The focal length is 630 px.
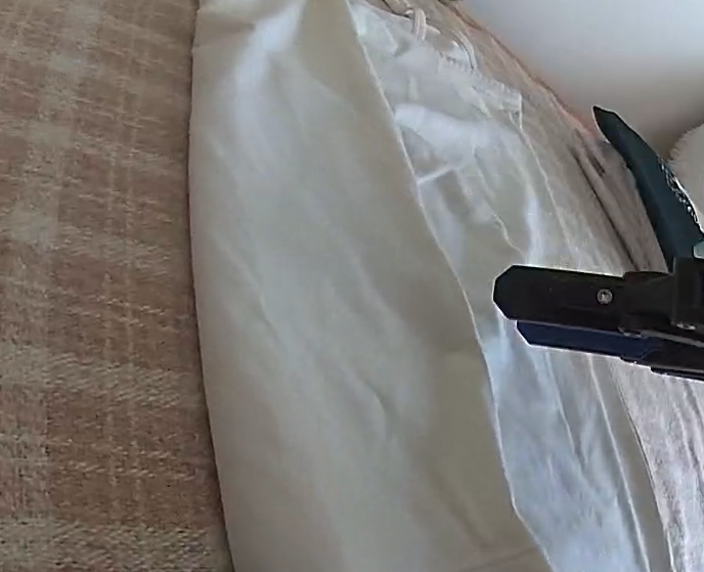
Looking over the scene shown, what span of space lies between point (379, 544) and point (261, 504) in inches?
1.28

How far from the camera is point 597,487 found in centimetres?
25.7

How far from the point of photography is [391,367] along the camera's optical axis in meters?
0.19

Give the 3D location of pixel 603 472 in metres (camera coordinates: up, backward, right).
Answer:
(-0.082, -0.268, 0.119)

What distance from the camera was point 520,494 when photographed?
0.21 meters

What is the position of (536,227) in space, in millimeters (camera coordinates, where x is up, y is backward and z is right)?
(37, -359, 107)

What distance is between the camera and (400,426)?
179mm

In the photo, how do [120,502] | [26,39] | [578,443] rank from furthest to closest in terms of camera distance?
[578,443], [26,39], [120,502]

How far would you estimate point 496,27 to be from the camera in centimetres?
75.0

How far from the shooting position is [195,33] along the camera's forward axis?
244 mm

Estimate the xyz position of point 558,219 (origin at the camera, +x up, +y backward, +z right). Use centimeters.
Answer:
(5.1, -42.0, 14.1)

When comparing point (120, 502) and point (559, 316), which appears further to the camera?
point (559, 316)

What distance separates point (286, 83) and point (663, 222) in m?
0.38

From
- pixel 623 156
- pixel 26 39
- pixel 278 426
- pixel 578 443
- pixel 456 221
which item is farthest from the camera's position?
pixel 623 156

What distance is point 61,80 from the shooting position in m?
0.19

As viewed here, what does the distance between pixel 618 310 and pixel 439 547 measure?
3.59 inches

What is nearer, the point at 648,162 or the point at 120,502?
the point at 120,502

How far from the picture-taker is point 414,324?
20.8 cm

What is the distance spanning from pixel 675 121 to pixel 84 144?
0.99 metres

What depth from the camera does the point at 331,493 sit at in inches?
5.74

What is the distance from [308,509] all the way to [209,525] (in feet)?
0.08

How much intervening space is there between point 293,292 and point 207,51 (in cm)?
11.4
